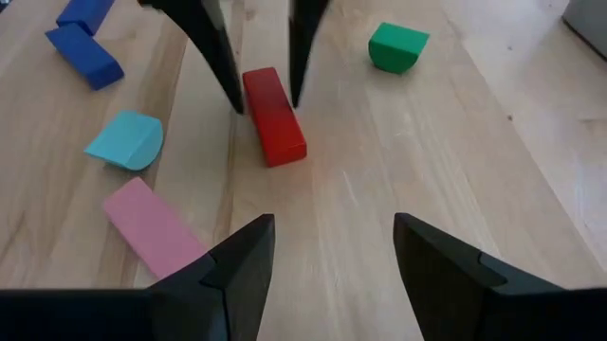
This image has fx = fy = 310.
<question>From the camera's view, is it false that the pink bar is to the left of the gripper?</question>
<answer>no</answer>
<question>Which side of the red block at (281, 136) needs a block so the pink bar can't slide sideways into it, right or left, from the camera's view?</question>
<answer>left</answer>
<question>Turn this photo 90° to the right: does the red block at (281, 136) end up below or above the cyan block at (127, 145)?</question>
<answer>below</answer>
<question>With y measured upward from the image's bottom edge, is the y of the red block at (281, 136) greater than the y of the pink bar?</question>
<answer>yes</answer>
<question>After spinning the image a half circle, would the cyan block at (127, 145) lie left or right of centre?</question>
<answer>right</answer>
